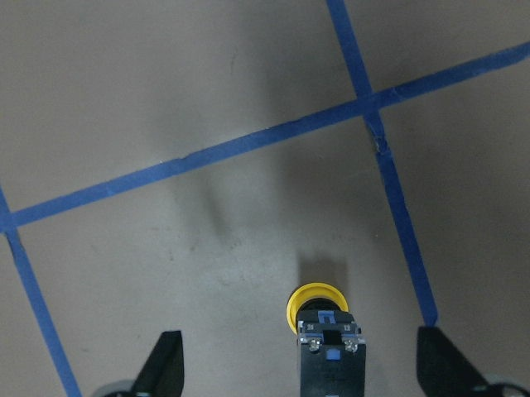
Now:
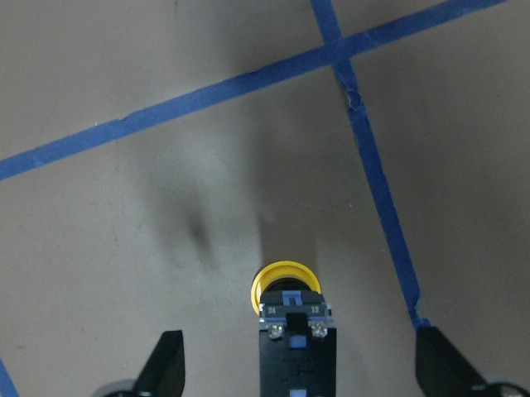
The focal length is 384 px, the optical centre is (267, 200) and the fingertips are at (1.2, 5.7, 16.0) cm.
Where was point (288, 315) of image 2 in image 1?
[324, 332]
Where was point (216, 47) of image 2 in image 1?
[264, 100]
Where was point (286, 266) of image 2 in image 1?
[319, 288]
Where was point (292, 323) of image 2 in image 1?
[328, 339]
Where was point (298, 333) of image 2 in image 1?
[333, 347]
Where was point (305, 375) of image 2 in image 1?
[339, 383]
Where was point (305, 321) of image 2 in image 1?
[339, 337]
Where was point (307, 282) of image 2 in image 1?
[337, 302]
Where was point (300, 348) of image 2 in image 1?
[335, 360]
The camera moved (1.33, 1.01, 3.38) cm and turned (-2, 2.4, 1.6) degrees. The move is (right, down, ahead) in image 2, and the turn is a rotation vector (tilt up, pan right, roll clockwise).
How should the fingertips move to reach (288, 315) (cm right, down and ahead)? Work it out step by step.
Match in image 1: (324, 332)
Lens distortion: small
Without the rotation = (324, 332) rotated by (2, -2.4, -1.6) degrees = (311, 315)
Parallax in x = 311 - 288 = 23 px
Pixels from centre = 311 - 267 = 44 px
Depth = (focal length × move right - pixels from centre × move ahead) / parallax = (384 × 1.33 - 44 × 3.38) / 23 = (510.72 - 148.72) / 23 = 362 / 23 = 15.7 cm
Right of the camera = (x - centre x) × depth / focal length = (288 - 267) × 15.7 / 384 = 0.9 cm
Down from the camera = (y - centre y) × depth / focal length = (315 - 200) × 15.7 / 384 = 4.7 cm
From the fingertips = (right, down, depth) - fingertips = (0.9, 4.7, 15.7) - (1.2, 5.7, 16.0) = (-0.3, -1.0, -0.3) cm
Between the fingers? maybe
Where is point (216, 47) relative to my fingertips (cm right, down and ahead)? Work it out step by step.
Match in image 1: (264, 100)
Lens distortion: small
Without the rotation = (264, 100) rotated by (2, -2.4, -1.6) degrees = (245, 86)
Parallax in y = 86 - 47 = 39 px
Pixels from centre = 86 - 200 = -114 px
Depth = (focal length × move down - pixels from centre × move ahead) / parallax = (384 × 1.01 - (-114) × 3.38) / 39 = (387.84 - (-385.32)) / 39 = 773.16 / 39 = 19.8 cm
Right of the camera = (x - centre x) × depth / focal length = (216 - 267) × 19.8 / 384 = -2.6 cm
Down from the camera = (y - centre y) × depth / focal length = (47 - 200) × 19.8 / 384 = -7.9 cm
From the fingertips = (right, down, depth) - fingertips = (-2.6, -7.9, 19.8) - (1.2, 5.7, 16.0) = (-3.8, -13.6, 3.8) cm
Between the fingers? no
